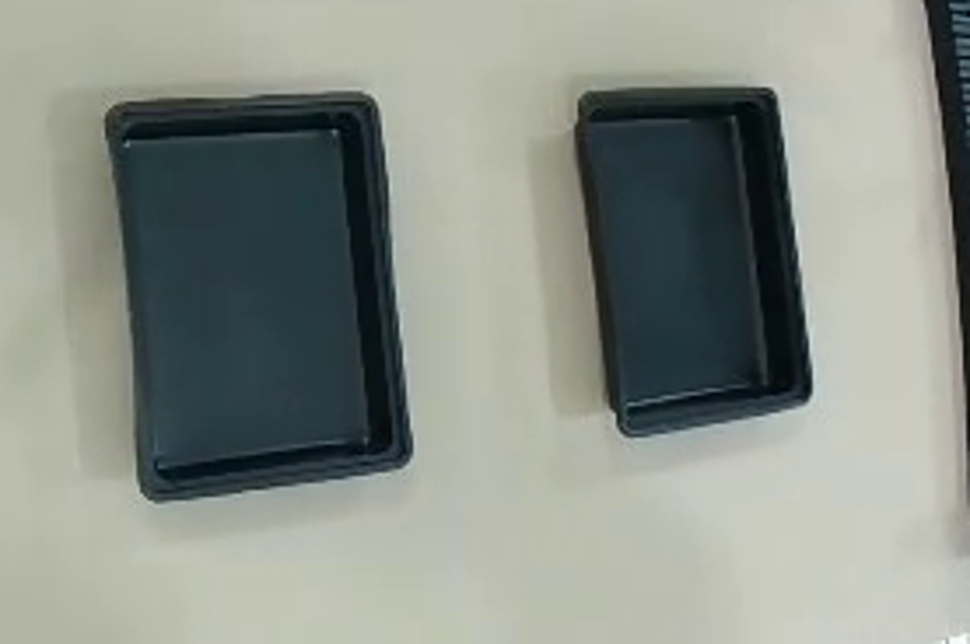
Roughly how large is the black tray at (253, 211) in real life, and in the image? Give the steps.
Actual size ~ 18.9 cm
Edges: (240, 101), (276, 484)
Apparent size = sqrt((276 - 240)**2 + (484 - 101)**2) = 385 px
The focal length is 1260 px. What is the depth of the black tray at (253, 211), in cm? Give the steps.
Distance = focal length * actual size / apparent size = 1260 * 18.9 / 385 = 61.9 cm
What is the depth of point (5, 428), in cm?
60.1
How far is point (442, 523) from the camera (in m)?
0.671
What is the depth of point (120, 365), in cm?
61.7
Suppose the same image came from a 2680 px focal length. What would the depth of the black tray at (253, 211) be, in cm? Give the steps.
Distance = focal length * actual size / apparent size = 2680 * 18.9 / 385 = 131.6 cm
